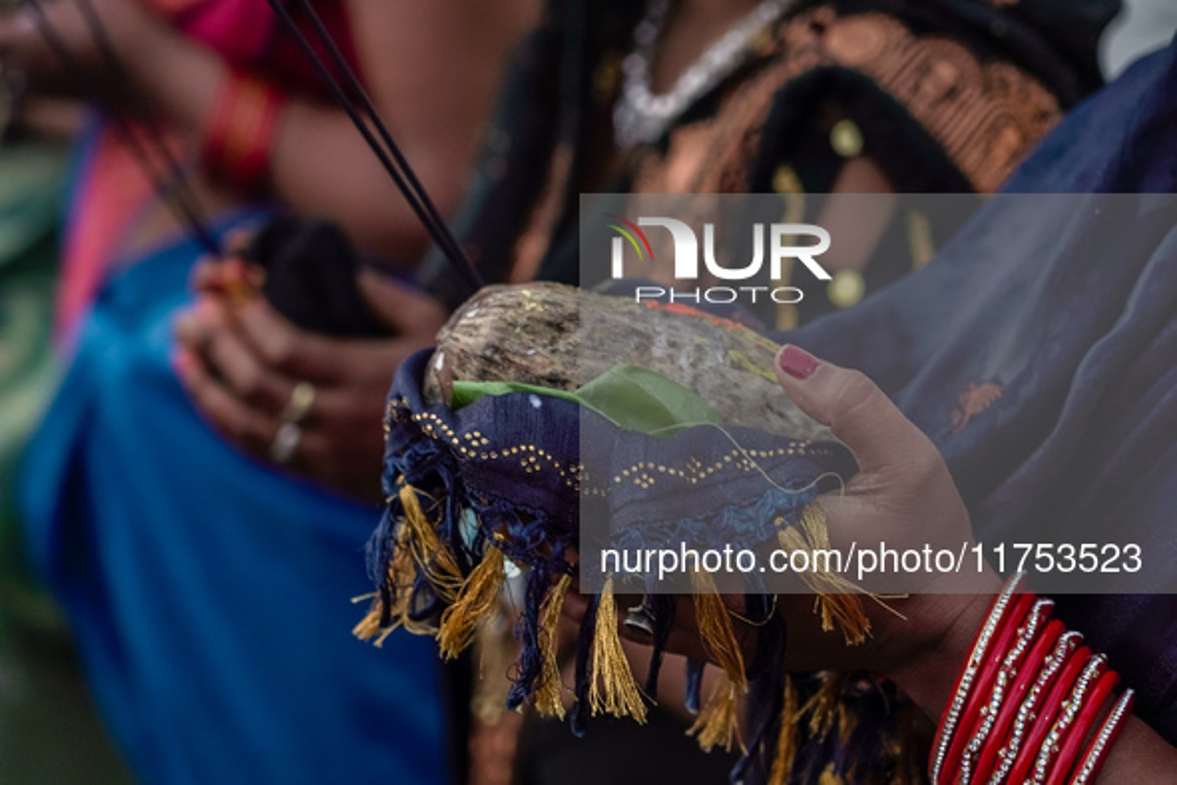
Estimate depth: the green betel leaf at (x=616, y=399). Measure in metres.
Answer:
0.541 metres.
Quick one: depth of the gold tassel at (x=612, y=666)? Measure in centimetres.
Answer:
54.6 centimetres.
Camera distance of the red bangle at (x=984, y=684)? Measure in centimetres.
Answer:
57.8 centimetres.
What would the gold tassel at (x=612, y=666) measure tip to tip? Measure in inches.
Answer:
1.7 inches.
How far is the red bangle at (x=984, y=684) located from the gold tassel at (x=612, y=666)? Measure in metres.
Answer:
0.130 metres.
